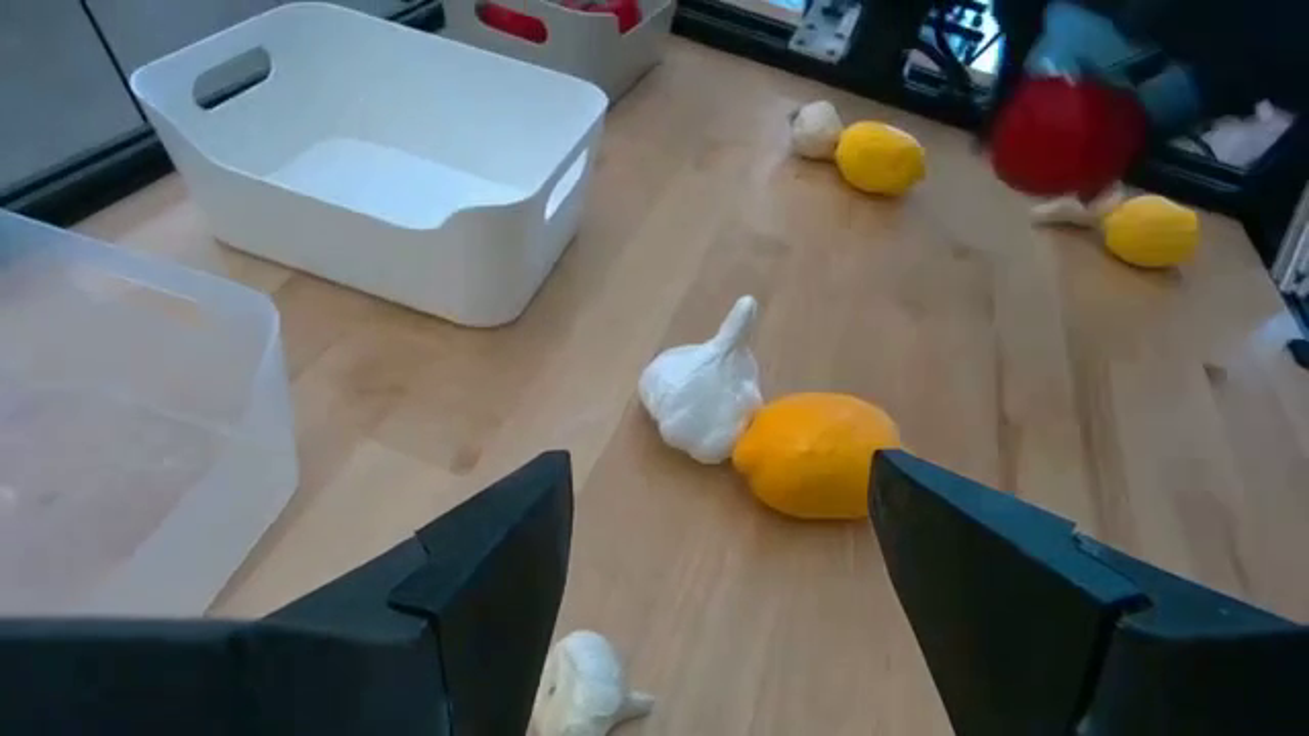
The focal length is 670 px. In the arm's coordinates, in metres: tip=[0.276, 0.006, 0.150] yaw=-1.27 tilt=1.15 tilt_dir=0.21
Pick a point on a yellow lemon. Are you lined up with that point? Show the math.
Yellow lemon: at (815, 432)
Going straight down, the gripper lands: below the image
Offset right in the image ~ 0.075 m
Offset up in the image ~ 0.112 m
Image right, in the arm's axes = (cos(yaw), sin(yaw)) = (cos(-1.27), sin(-1.27)) = (0.296, -0.955)
Image up, in the arm's axes = (-sin(yaw), cos(yaw)) = (0.955, 0.296)
Move = offset right * image right + offset up * image up = 0.075 * (0.296, -0.955) + 0.112 * (0.955, 0.296) = (0.129, -0.038) m
New position = tip + move = (0.276, 0.006) + (0.129, -0.038) = (0.405, -0.032) m
Distance to move = sqrt(0.129**2 + (-0.038)**2) = 0.134 m
Lined up (within 0.02 m)? 0.134 >= 0.02, so no
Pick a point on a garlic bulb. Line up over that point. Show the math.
Garlic bulb: at (698, 387)
Going straight down, the gripper lands: below the image
Offset right in the image ~ 0.029 m
Offset up in the image ~ 0.137 m
Image right, in the arm's axes = (cos(yaw), sin(yaw)) = (cos(-1.27), sin(-1.27)) = (0.296, -0.955)
Image up, in the arm's axes = (-sin(yaw), cos(yaw)) = (0.955, 0.296)
Move = offset right * image right + offset up * image up = 0.029 * (0.296, -0.955) + 0.137 * (0.955, 0.296) = (0.139, 0.013) m
New position = tip + move = (0.276, 0.006) + (0.139, 0.013) = (0.415, 0.019) m
Distance to move = sqrt(0.139**2 + 0.013**2) = 0.140 m
Lined up before moving (within 0.02 m)? 0.140 >= 0.02, so no
